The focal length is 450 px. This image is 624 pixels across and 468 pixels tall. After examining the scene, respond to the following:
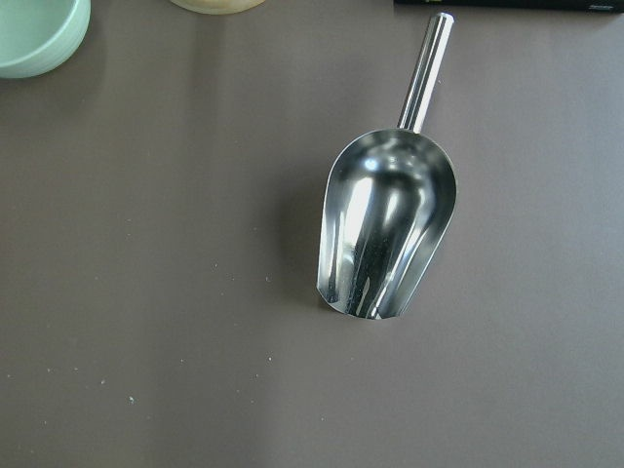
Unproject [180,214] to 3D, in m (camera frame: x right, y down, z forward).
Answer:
(-0.110, -0.016, 0.375)

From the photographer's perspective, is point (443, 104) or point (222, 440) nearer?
point (222, 440)

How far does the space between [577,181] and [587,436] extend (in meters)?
0.20

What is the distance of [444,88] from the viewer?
0.39 metres

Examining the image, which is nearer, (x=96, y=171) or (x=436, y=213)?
(x=436, y=213)

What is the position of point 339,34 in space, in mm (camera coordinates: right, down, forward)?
(23, -175, 397)

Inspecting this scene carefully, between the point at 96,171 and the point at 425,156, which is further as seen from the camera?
the point at 96,171

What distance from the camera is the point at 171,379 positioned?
13.99 inches

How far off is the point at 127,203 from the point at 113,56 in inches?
5.31

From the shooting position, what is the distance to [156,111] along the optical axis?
1.278ft

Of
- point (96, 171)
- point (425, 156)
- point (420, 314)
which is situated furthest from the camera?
point (96, 171)

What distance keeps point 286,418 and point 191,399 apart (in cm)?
7.6

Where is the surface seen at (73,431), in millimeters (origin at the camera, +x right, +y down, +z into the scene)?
(-187, 155, 351)

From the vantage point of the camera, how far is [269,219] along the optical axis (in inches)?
14.69

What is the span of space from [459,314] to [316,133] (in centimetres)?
19.0

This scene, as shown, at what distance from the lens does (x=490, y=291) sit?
361mm

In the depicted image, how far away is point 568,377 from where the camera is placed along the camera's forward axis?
0.35 meters

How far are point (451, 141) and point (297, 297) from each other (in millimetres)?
184

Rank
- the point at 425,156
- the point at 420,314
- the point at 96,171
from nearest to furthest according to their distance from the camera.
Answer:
the point at 425,156 < the point at 420,314 < the point at 96,171

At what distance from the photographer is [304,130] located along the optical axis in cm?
38.4

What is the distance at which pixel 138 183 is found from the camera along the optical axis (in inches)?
14.96

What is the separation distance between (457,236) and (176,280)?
0.23 meters

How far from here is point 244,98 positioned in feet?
1.28
